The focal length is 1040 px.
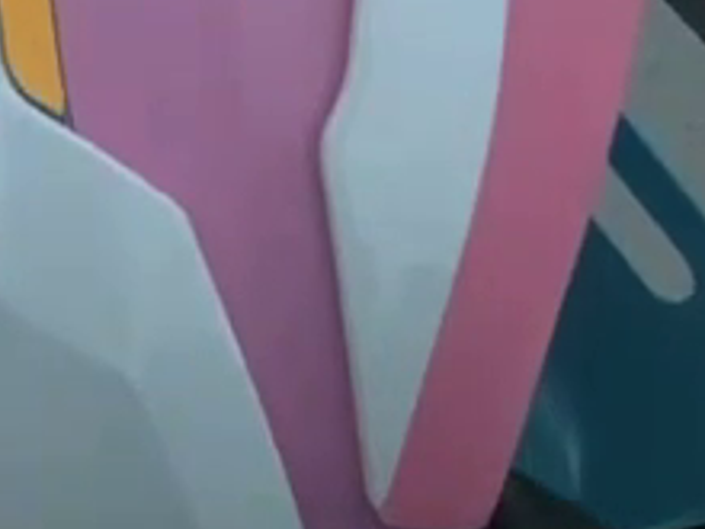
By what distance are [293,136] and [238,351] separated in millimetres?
17

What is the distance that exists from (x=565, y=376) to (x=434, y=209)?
24.8 centimetres

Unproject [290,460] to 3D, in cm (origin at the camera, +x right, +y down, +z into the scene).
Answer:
(-0.5, 1.6, 8.5)

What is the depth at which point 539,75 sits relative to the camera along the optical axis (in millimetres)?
79

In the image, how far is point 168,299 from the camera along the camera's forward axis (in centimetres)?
7.9

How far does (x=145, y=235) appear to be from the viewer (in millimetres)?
78

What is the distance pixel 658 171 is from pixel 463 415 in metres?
0.207

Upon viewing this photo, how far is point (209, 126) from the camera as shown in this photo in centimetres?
7.7

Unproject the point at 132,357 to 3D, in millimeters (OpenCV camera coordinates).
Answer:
(-17, 7, 79)

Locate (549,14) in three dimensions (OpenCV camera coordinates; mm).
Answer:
(13, -17, 78)

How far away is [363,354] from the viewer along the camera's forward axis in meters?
0.083

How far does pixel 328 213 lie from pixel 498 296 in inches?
0.56

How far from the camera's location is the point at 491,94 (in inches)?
3.12

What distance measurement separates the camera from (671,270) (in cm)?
28.7

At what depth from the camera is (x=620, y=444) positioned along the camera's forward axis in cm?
29.9

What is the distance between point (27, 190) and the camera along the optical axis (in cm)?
7.5

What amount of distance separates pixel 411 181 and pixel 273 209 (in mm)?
10

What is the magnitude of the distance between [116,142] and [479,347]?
0.032 meters
